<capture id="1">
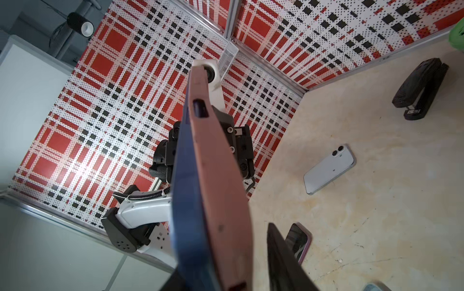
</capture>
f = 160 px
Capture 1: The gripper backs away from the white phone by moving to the left.
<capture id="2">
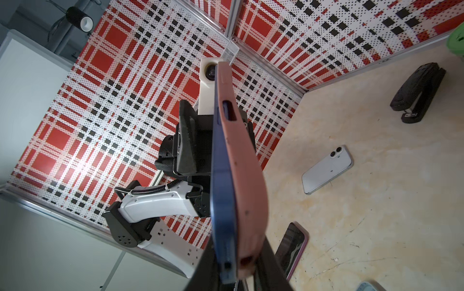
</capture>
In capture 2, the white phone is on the right.
